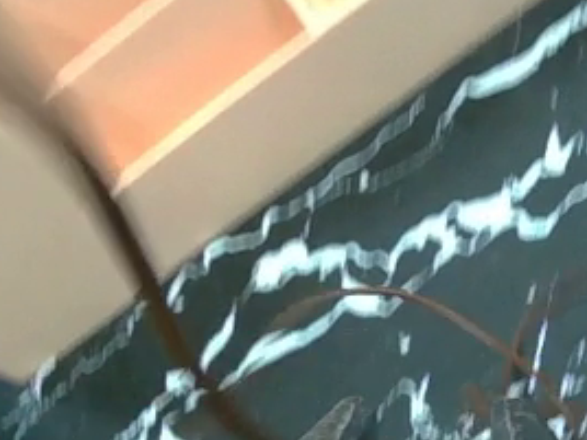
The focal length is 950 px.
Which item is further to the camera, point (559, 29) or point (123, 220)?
point (123, 220)

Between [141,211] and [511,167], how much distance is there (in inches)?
4.58

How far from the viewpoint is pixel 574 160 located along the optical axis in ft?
0.865

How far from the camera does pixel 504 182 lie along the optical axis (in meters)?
0.274

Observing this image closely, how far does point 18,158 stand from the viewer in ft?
0.932

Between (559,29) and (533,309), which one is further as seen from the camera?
(559,29)

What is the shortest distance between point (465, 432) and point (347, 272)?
0.224ft

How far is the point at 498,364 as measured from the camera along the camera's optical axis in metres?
0.248

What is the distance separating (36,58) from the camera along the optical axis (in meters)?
0.319

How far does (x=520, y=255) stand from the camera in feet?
0.853

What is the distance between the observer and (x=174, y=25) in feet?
0.988

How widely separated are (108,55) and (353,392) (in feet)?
0.408

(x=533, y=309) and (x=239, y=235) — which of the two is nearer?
(x=533, y=309)

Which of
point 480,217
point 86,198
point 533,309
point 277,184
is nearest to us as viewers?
point 533,309

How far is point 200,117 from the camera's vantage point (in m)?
0.296

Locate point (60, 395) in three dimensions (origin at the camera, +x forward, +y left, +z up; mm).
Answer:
(339, 77, -60)

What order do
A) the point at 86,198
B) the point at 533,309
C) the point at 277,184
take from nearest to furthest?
the point at 533,309 < the point at 86,198 < the point at 277,184

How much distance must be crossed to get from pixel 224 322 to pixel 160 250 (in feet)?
0.114

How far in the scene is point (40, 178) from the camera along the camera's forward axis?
11.44 inches

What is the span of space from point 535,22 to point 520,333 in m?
0.105

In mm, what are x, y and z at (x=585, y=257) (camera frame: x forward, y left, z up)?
(248, -79, -10)

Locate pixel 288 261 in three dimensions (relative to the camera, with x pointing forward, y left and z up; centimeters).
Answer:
(30.9, 0.1, -1.4)

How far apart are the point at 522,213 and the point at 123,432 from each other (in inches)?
5.75
